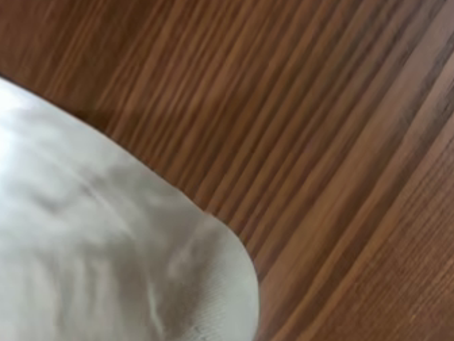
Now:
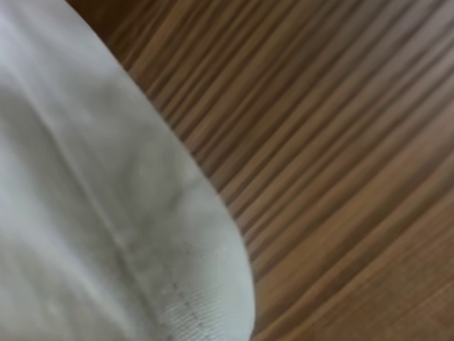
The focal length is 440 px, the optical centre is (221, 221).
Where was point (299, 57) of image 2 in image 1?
[254, 67]
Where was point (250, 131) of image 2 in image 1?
[229, 134]
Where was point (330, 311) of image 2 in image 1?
[344, 297]
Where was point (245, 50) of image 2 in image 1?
[211, 70]
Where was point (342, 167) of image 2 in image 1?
[315, 151]
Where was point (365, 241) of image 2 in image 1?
[357, 218]
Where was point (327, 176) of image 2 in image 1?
[304, 162]
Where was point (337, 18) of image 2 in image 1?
[276, 31]
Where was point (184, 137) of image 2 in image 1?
[178, 147]
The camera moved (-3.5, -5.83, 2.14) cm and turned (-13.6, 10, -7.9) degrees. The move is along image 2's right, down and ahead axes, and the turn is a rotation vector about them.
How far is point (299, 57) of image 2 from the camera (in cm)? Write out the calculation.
Match in image 1: (254, 67)
Lens distortion: small
Corrected for the turn = (254, 67) rotated by (13.6, -10, 7.9) degrees = (207, -61)
Disparity in y = -61 − 57 = -118 px
Pixels from centre = -61 − 221 = -282 px
Depth = (focal length × move down − pixels from centre × move ahead) ÷ disparity = (440 × (-5.83) − (-282) × 2.14) ÷ (-118) = (-2565.2 − (-603.48)) ÷ (-118) = -1961.72 ÷ (-118) = 16.6 cm
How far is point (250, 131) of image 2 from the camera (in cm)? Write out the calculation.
Match in image 1: (229, 134)
Lens distortion: small
Corrected for the turn = (229, 134) rotated by (13.6, -10, 7.9) degrees = (170, 13)
Disparity in y = 13 − 131 = -118 px
Pixels from centre = 13 − 221 = -208 px
Depth = (focal length × move down − pixels from centre × move ahead) ÷ disparity = (440 × (-5.83) − (-208) × 2.14) ÷ (-118) = (-2565.2 − (-445.12)) ÷ (-118) = -2120.08 ÷ (-118) = 18.0 cm
